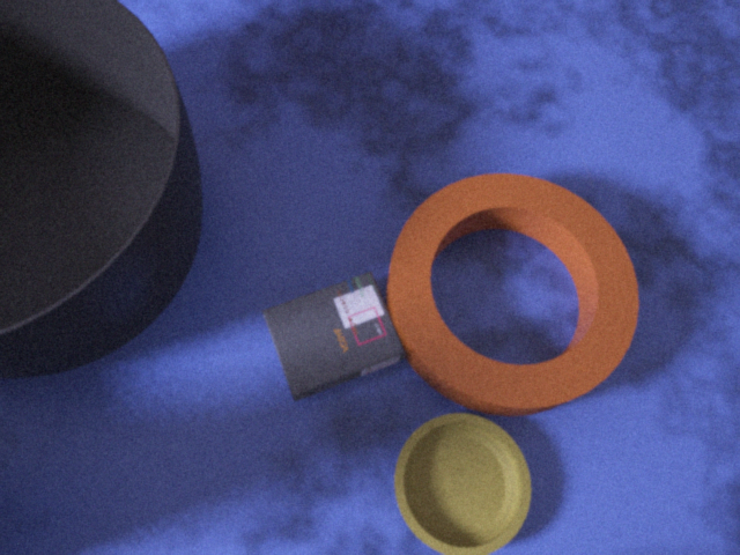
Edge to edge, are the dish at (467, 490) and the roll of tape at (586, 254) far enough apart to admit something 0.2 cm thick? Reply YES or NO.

YES

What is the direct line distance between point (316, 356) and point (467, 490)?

8.7 cm

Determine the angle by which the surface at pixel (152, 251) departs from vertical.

2 deg

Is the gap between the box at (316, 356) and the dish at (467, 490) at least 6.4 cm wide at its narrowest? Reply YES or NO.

NO

